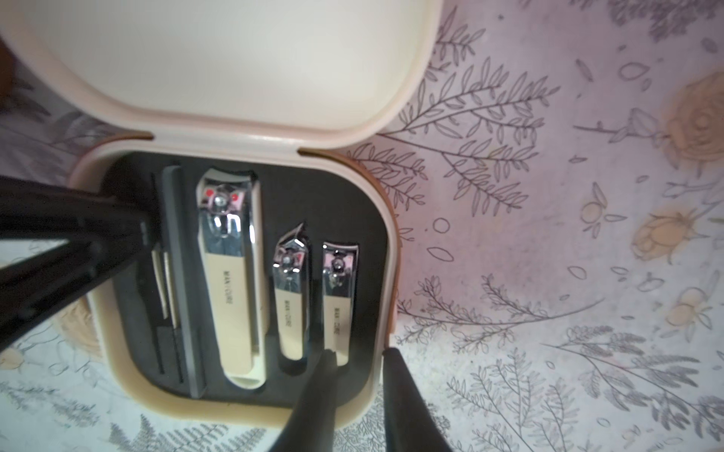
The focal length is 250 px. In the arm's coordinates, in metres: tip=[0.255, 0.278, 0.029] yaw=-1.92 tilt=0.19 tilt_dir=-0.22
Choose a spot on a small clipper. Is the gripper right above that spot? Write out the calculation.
Small clipper: at (340, 255)
Spot straight below the gripper: (360, 349)
Error right in the picture: about -0.007 m
Error up in the picture: about 0.039 m
Picture right, in the arm's axes = (cos(yaw), sin(yaw)) = (cos(-1.92), sin(-1.92)) = (-0.342, -0.940)
Picture up, in the arm's axes = (-sin(yaw), cos(yaw)) = (0.940, -0.342)
Move = error right * picture right + error up * picture up = -0.007 * (-0.342, -0.940) + 0.039 * (0.940, -0.342) = (0.039, -0.007) m
New position = tip + move = (0.255, 0.278) + (0.039, -0.007) = (0.294, 0.271) m
Length of the move = sqrt(0.039^2 + (-0.007)^2) = 0.040 m
Lined up (within 0.02 m)? 0.040 >= 0.02, so no
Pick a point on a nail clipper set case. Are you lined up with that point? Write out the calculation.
Nail clipper set case: at (262, 283)
Spot straight below the gripper: (360, 349)
Error right in the picture: about -0.036 m
Error up in the picture: about 0.028 m
Picture right, in the arm's axes = (cos(yaw), sin(yaw)) = (cos(-1.92), sin(-1.92)) = (-0.342, -0.940)
Picture up, in the arm's axes = (-sin(yaw), cos(yaw)) = (0.940, -0.342)
Move = error right * picture right + error up * picture up = -0.036 * (-0.342, -0.940) + 0.028 * (0.940, -0.342) = (0.039, 0.024) m
New position = tip + move = (0.255, 0.278) + (0.039, 0.024) = (0.294, 0.302) m
Length of the move = sqrt(0.039^2 + 0.024^2) = 0.046 m
Lined up (within 0.02 m)? 0.046 >= 0.02, so no
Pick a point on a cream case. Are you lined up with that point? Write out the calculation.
Cream case: at (283, 51)
Spot straight below the gripper: (360, 349)
Error right in the picture: about -0.020 m
Error up in the picture: about 0.096 m
Picture right, in the arm's axes = (cos(yaw), sin(yaw)) = (cos(-1.92), sin(-1.92)) = (-0.342, -0.940)
Picture up, in the arm's axes = (-sin(yaw), cos(yaw)) = (0.940, -0.342)
Move = error right * picture right + error up * picture up = -0.020 * (-0.342, -0.940) + 0.096 * (0.940, -0.342) = (0.097, -0.014) m
New position = tip + move = (0.255, 0.278) + (0.097, -0.014) = (0.352, 0.264) m
Length of the move = sqrt(0.097^2 + (-0.014)^2) = 0.098 m
Lined up (within 0.02 m)? 0.098 >= 0.02, so no
